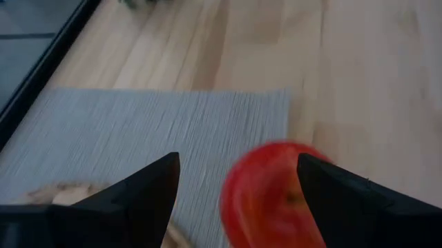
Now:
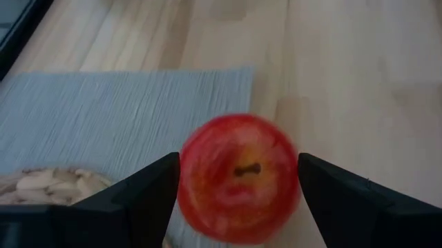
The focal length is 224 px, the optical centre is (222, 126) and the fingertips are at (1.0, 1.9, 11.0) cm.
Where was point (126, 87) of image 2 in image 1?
[158, 107]
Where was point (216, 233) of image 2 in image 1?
out of view
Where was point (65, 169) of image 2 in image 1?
[99, 186]
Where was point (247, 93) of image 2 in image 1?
[283, 117]
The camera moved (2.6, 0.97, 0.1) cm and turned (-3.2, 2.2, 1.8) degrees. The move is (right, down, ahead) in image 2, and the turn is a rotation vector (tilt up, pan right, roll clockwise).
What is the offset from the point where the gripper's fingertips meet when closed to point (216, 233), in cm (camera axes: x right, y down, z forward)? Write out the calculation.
In image 1: out of view, so can't triangulate
Depth by eye ≈ 11.6 cm
Right of the camera = (x - centre x) × depth / focal length = (216 - 222) × 11.6 / 224 = -0.3 cm
Down from the camera = (y - centre y) × depth / focal length = (233 - 126) × 11.6 / 224 = 5.5 cm
From the fingertips = (right, down, depth) - fingertips = (-0.3, 5.5, 11.6) - (1.0, 1.9, 11.0) = (-1.3, 3.6, 0.6) cm
Would the fingertips close on that exact spot? no
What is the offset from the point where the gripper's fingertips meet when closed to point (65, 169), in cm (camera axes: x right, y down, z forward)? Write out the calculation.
In image 1: (99, 186)
Lens distortion: small
Without the rotation = (99, 186) rotated by (3.2, -2.2, -1.8) degrees = (91, 178)
Disparity in x = 91 - 65 = 26 px
Pixels from centre = 91 - 222 = -131 px
Depth = (focal length × move right - pixels from centre × move ahead) / disparity = (224 × 2.6 - (-131) × 0.1) / 26 = (582.4 - (-13.1)) / 26 = 595.5 / 26 = 22.9 cm
Right of the camera ≈ -16.3 cm
Down from the camera ≈ 4.5 cm
From the fingertips = (right, down, depth) - fingertips = (-16.3, 4.5, 22.9) - (1.0, 1.9, 11.0) = (-17.3, 2.6, 11.9) cm
Would the fingertips close on that exact spot? no
